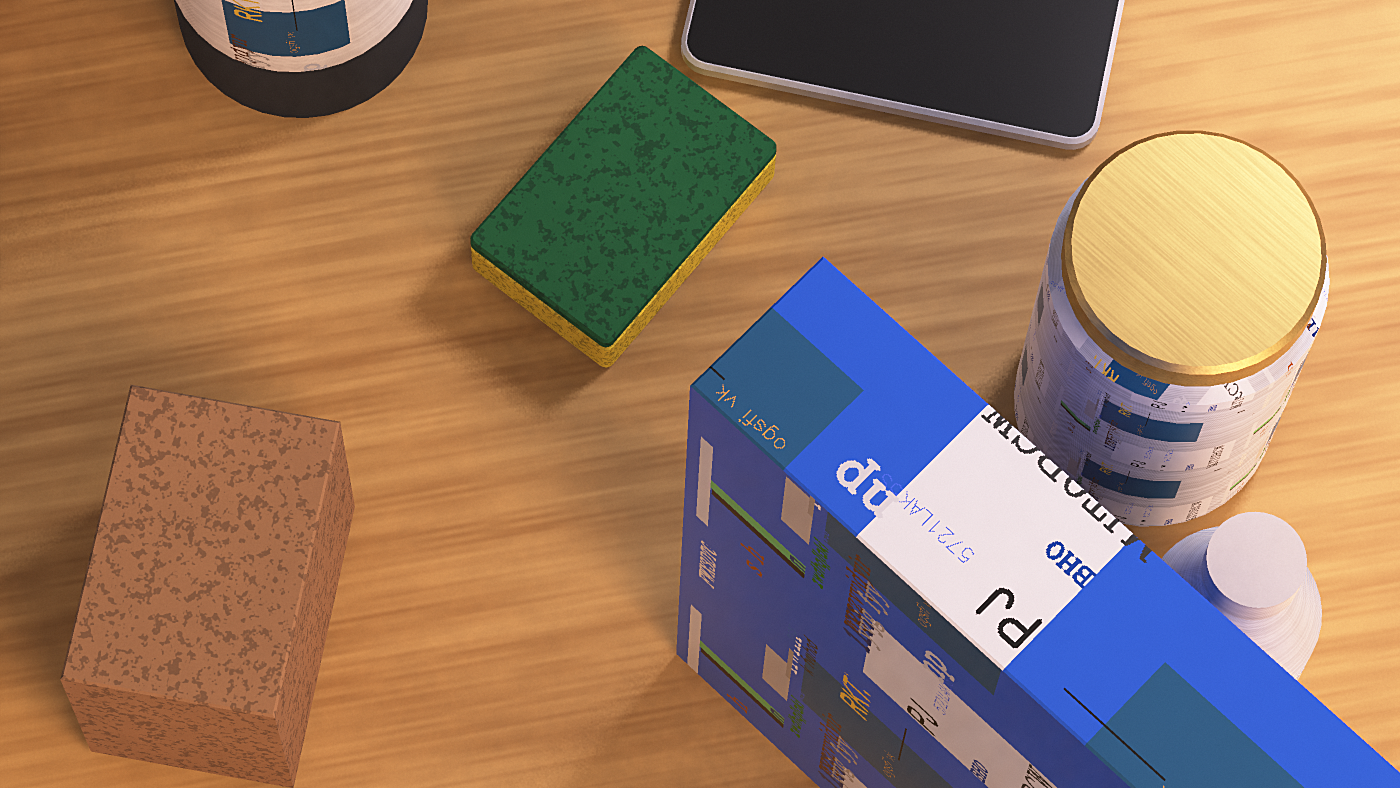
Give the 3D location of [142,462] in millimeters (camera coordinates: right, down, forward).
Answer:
(-177, 22, 1411)

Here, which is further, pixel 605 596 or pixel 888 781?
pixel 605 596

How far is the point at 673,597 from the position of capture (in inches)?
58.74

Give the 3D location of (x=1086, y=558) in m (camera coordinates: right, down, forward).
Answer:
(0.106, 0.045, 1.218)

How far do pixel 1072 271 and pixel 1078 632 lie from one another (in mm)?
194

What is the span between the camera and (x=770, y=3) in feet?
5.108

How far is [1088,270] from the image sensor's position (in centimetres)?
137.4

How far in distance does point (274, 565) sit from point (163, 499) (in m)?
0.042

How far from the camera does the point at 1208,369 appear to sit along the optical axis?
1.365 meters

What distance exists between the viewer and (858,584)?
1253 mm

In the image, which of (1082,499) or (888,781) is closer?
(1082,499)

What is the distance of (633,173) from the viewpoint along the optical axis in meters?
1.514

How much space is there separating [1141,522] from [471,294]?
9.54 inches

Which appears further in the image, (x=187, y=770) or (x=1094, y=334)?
(x=187, y=770)

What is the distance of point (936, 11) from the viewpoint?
1557mm

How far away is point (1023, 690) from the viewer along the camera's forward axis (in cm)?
120.7

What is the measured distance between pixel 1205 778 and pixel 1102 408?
0.764 ft

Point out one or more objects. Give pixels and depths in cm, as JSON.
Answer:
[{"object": "box", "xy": [210, 586], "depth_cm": 139.8}, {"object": "jar", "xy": [1172, 324], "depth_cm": 136.9}]
